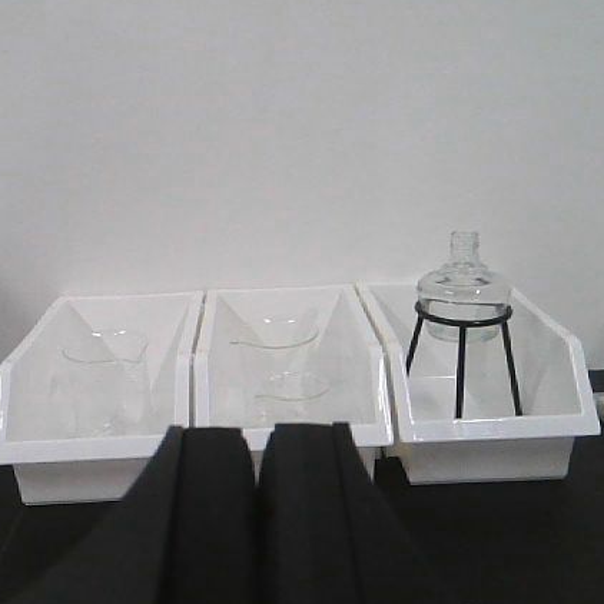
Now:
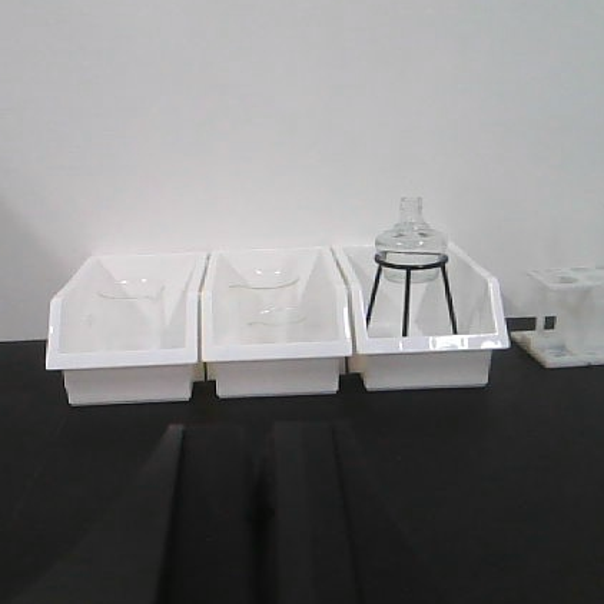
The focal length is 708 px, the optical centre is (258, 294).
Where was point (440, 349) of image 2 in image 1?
[507, 436]
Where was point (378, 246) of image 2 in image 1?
[420, 293]
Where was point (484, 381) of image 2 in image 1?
[563, 472]
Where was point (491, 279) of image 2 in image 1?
[571, 340]
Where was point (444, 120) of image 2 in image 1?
[497, 132]
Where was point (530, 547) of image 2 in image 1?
out of view
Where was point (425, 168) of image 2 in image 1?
[473, 190]
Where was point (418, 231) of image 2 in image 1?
[474, 275]
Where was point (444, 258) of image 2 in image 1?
[507, 311]
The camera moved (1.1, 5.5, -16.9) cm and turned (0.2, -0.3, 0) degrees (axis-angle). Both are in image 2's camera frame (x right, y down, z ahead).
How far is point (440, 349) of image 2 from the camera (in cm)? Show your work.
Match in image 1: (507, 436)
Lens distortion: small
Corrected for the turn = (507, 436) rotated by (-0.2, 0.3, 0) degrees = (511, 439)
Disparity in y = 439 − 349 = 90 px
Pixels from centre = 439 − 294 = 145 px
Depth = (focal length × move down − pixels from centre × move ahead) / disparity = (708 × 5.5 − 145 × (-16.9)) / 90 = (3894 − (-2450.5)) / 90 = 6344.5 / 90 = 70.5 cm
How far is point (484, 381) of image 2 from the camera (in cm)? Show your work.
Match in image 1: (563, 472)
Lens distortion: small
Corrected for the turn = (563, 472) rotated by (-0.2, 0.3, 0) degrees = (568, 475)
Disparity in y = 475 − 381 = 94 px
Pixels from centre = 475 − 294 = 181 px
Depth = (focal length × move down − pixels from centre × move ahead) / disparity = (708 × 5.5 − 181 × (-16.9)) / 94 = (3894 − (-3058.9)) / 94 = 6952.9 / 94 = 74.0 cm
